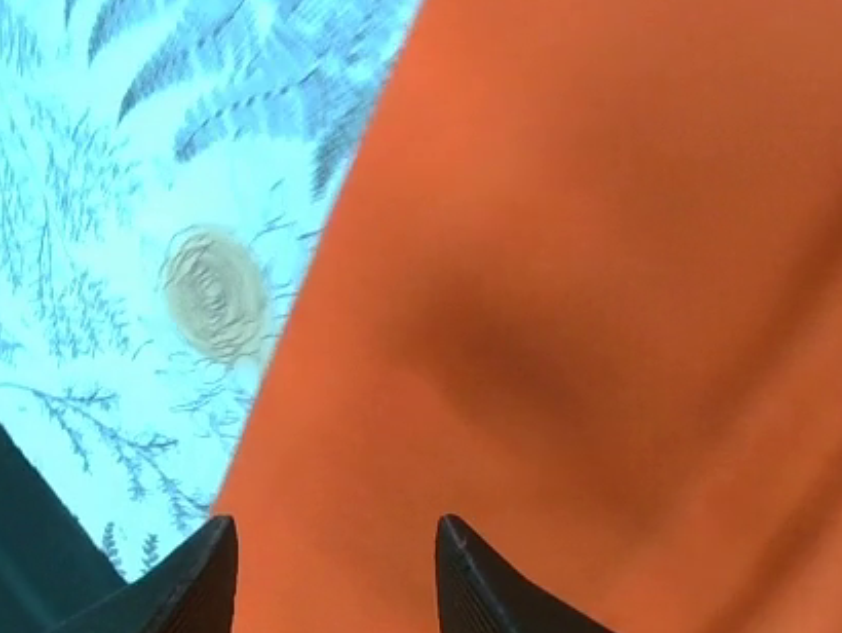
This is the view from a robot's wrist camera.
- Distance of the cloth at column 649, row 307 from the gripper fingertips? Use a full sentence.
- The gap from the gripper tips to the cloth at column 649, row 307 is around 8 cm.
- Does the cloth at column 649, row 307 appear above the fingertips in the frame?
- Yes.
